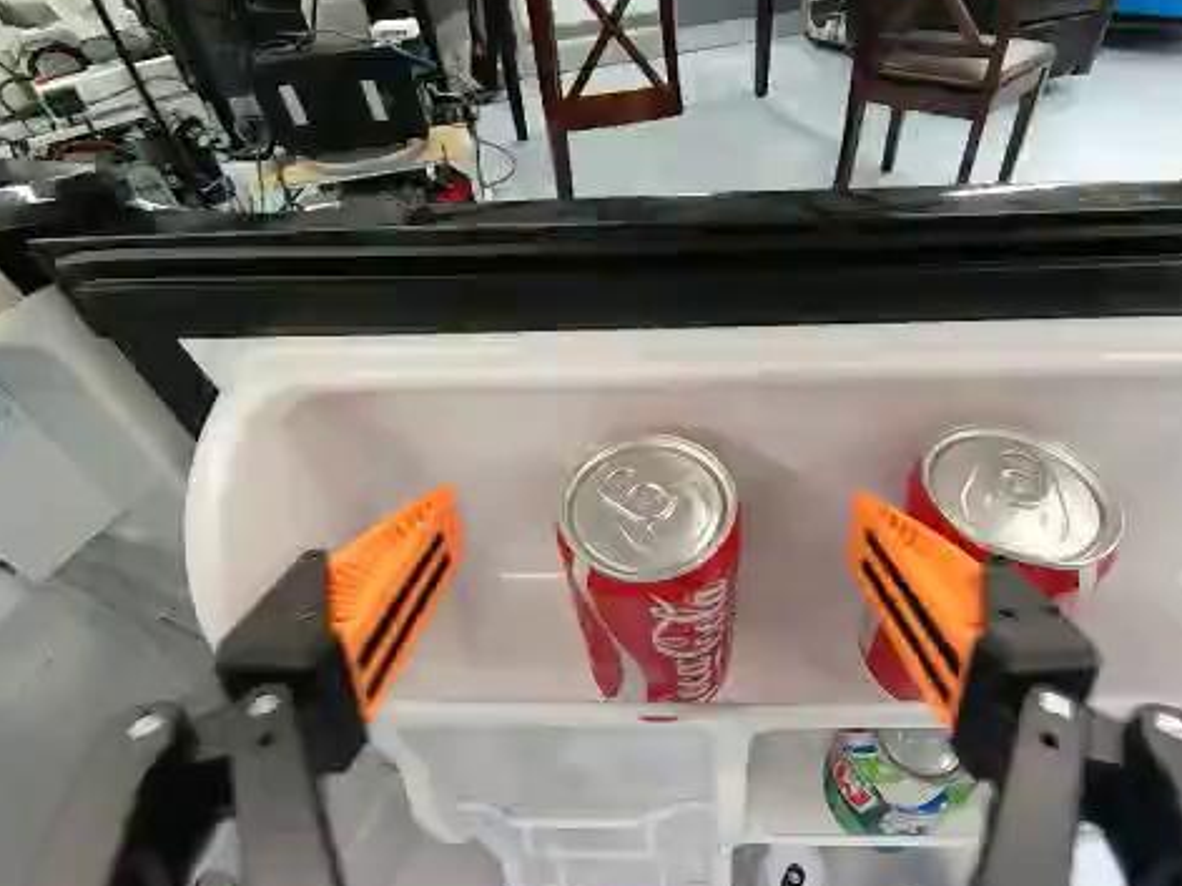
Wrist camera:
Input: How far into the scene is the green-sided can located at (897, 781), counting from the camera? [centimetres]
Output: It's about 29.0 cm away.
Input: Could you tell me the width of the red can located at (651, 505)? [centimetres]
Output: Just about 5.1 cm.
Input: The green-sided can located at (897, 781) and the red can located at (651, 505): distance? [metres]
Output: The distance is about 0.224 m.
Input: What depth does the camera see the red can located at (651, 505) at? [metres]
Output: The red can located at (651, 505) sits about 0.183 m away.
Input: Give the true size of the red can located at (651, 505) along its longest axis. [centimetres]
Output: About 9.2 cm, I think.
